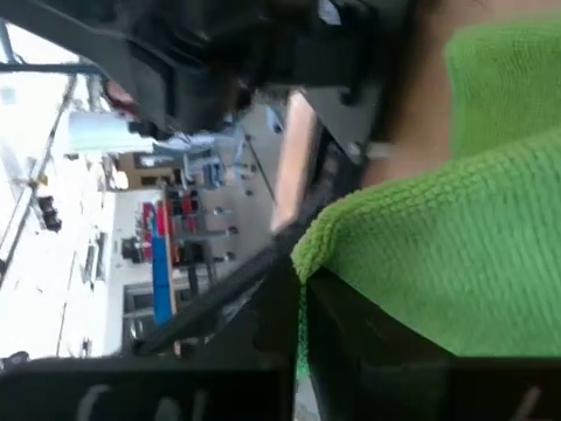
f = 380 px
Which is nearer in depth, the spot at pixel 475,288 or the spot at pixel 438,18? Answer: The spot at pixel 475,288
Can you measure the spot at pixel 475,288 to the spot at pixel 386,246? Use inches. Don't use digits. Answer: One inch
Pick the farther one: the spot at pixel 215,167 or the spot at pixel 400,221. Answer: The spot at pixel 215,167
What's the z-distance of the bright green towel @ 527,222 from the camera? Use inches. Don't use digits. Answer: Four inches
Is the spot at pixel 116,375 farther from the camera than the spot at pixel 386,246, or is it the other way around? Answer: The spot at pixel 386,246
